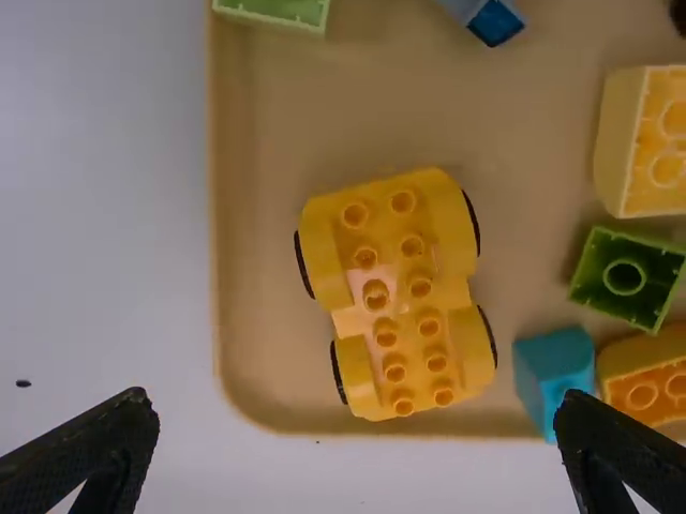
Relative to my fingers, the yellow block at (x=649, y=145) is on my right.
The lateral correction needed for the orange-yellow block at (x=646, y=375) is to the right.
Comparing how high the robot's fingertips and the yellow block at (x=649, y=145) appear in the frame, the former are lower.
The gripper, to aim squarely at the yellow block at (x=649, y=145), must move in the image up.
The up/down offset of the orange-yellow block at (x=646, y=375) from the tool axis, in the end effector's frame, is 4.5 cm down.
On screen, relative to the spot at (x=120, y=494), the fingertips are higher.
